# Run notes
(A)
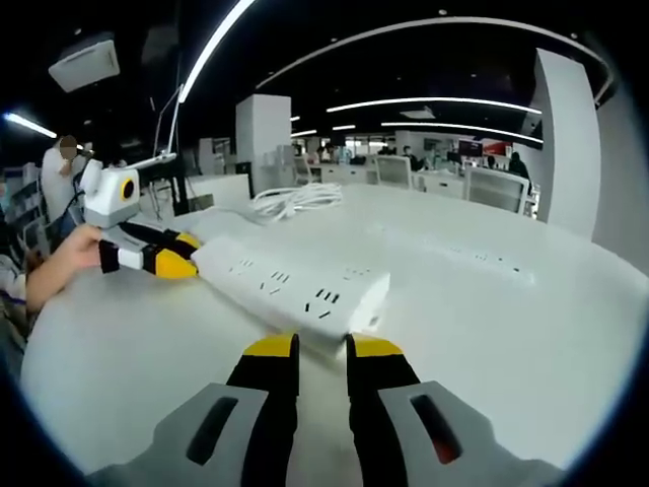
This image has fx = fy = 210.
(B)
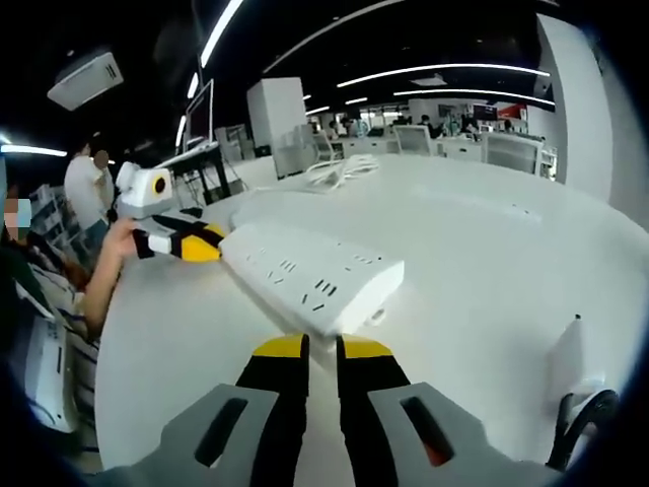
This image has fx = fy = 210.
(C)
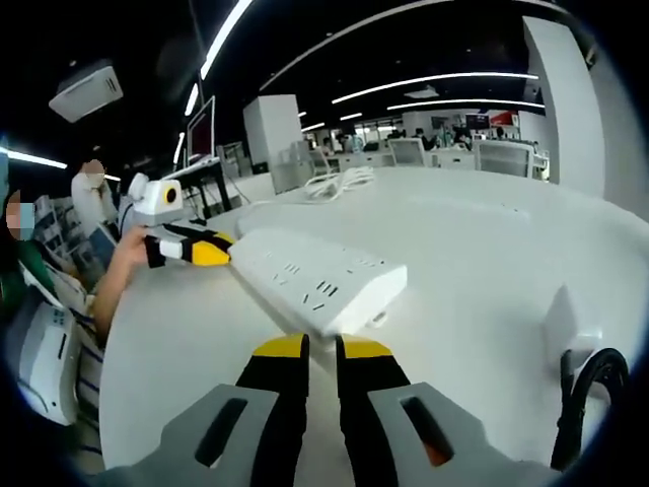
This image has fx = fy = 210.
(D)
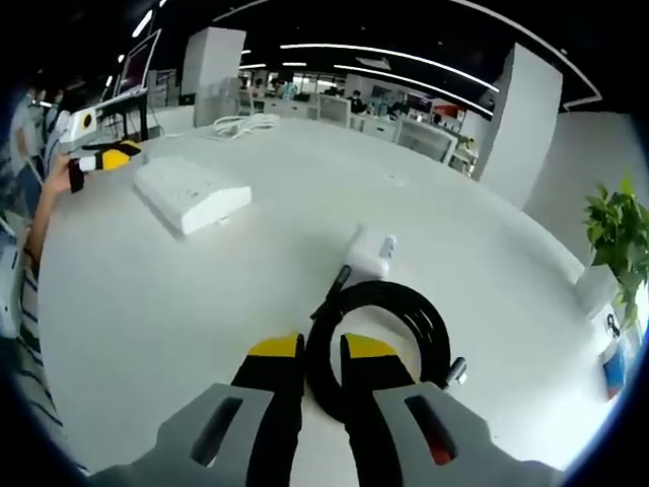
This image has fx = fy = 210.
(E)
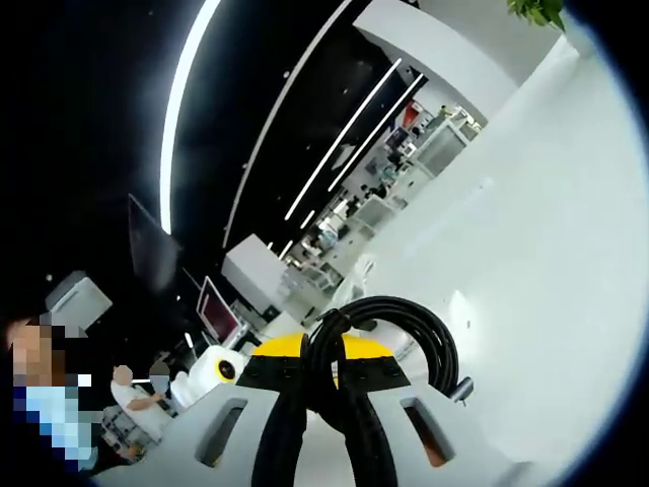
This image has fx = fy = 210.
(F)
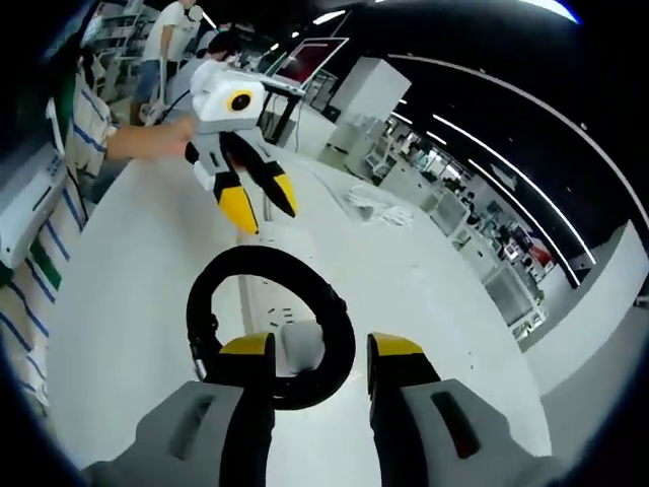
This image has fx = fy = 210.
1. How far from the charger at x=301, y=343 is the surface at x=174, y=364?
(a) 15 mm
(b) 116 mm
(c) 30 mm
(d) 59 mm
(b) 116 mm
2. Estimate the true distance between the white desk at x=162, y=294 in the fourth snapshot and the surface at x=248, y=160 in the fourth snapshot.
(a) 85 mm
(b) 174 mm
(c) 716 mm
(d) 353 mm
(d) 353 mm
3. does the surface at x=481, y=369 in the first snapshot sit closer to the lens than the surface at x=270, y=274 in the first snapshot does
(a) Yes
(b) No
(a) Yes
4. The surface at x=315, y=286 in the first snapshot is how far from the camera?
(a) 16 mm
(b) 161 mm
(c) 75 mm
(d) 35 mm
(b) 161 mm
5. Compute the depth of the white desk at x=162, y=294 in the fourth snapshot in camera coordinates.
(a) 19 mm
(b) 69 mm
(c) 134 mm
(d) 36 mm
(c) 134 mm
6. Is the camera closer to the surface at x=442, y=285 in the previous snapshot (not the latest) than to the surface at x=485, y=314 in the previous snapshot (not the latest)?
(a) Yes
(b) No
(b) No
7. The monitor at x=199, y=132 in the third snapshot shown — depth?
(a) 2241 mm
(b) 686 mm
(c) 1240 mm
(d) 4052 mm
(b) 686 mm
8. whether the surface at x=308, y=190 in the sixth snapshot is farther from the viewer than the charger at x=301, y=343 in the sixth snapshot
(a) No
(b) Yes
(b) Yes
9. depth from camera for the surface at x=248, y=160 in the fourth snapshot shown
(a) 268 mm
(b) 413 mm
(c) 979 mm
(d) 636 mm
(b) 413 mm
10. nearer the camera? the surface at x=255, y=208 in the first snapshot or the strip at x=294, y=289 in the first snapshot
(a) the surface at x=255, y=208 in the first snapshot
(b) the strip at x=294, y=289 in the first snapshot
(b) the strip at x=294, y=289 in the first snapshot
